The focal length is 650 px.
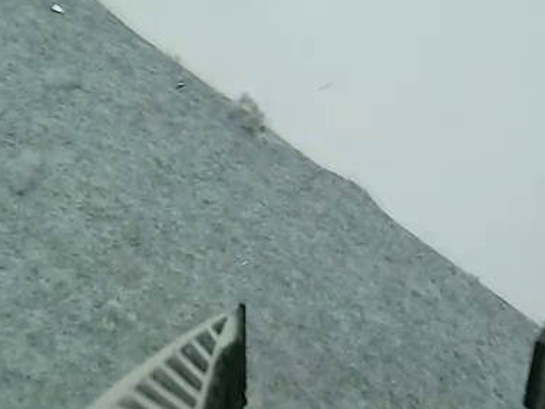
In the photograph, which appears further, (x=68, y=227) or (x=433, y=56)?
(x=433, y=56)

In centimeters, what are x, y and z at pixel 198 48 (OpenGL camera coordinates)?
(-5.4, 11.6, -49.3)

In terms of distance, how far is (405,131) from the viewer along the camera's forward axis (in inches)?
18.10

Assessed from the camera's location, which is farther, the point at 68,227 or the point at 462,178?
the point at 462,178

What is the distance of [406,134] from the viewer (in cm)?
46.0

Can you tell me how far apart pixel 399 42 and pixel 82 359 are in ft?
1.006

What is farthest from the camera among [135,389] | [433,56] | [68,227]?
[433,56]

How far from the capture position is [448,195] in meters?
0.464

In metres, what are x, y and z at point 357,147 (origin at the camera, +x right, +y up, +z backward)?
(0.063, 0.043, -0.479)

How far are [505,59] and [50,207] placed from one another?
294mm

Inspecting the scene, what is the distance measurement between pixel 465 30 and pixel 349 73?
8.6 centimetres

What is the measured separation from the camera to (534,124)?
1.389ft

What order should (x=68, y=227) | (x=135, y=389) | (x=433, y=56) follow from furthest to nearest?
(x=433, y=56)
(x=68, y=227)
(x=135, y=389)

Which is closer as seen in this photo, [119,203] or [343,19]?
[119,203]

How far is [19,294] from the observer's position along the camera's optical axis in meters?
0.239

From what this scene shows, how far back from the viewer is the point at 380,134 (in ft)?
1.538

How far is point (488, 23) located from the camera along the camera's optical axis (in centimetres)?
41.2

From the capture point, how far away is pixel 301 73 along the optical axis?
474 mm

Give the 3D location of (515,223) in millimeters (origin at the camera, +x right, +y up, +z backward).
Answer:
(173, -13, -449)

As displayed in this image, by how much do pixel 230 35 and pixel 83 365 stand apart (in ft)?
1.021

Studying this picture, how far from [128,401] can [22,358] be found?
0.471 feet

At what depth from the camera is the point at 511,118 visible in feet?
1.405

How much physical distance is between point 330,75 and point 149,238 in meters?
0.223
